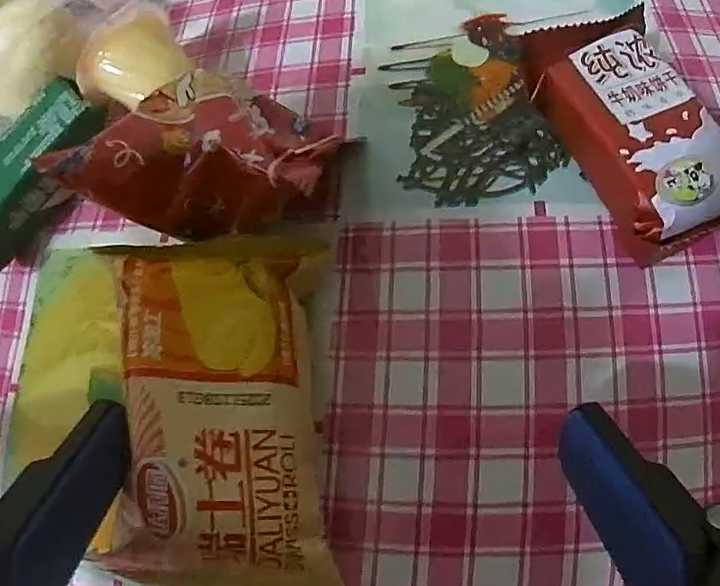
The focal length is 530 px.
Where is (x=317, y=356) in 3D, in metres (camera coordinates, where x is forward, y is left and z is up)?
(0.150, 0.012, -0.018)

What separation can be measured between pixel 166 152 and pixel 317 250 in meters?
0.049

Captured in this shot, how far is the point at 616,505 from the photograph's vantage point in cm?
8.5

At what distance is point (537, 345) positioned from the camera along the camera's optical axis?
0.139 metres

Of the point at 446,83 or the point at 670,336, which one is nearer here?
the point at 670,336

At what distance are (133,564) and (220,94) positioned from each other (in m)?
0.119

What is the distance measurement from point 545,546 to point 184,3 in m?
0.261

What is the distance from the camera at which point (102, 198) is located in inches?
4.94

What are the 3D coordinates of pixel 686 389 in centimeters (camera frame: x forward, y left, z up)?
(12.6, -9.1, -2.9)

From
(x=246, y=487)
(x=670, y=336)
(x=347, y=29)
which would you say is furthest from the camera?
(x=347, y=29)

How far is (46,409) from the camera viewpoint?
161 mm

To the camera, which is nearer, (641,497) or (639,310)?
(641,497)

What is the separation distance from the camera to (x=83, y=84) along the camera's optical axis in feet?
0.566

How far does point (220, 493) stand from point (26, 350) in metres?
0.117

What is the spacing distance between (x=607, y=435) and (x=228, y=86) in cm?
12.6

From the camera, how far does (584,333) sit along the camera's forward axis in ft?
0.450

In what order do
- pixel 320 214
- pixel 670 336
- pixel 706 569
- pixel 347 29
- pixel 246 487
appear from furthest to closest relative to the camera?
1. pixel 347 29
2. pixel 320 214
3. pixel 670 336
4. pixel 246 487
5. pixel 706 569

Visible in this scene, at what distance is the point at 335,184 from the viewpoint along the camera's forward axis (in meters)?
0.168

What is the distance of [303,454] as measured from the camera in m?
0.118

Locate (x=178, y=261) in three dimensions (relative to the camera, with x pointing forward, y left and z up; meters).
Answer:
(0.126, 0.045, 0.007)

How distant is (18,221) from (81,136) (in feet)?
0.138

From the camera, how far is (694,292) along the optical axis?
133 millimetres

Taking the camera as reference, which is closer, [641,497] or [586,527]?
[641,497]
